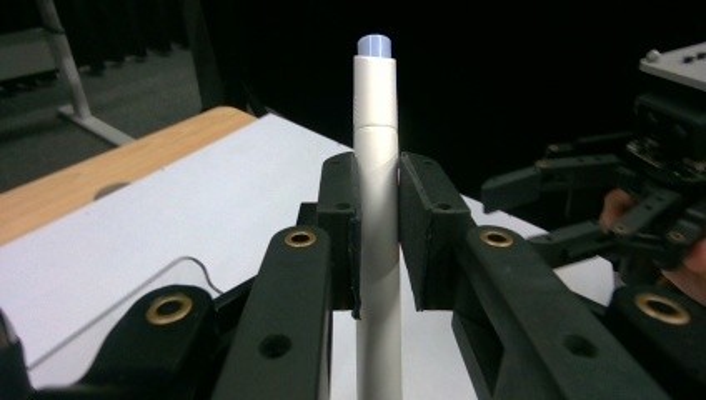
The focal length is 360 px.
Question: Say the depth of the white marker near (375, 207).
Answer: Around 10.1 centimetres

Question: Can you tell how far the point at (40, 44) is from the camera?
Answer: Around 145.7 centimetres

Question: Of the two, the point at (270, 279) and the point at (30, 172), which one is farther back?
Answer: The point at (30, 172)

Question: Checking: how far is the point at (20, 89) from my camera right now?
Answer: Around 182.4 centimetres

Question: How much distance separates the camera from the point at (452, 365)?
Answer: Around 28.8 centimetres

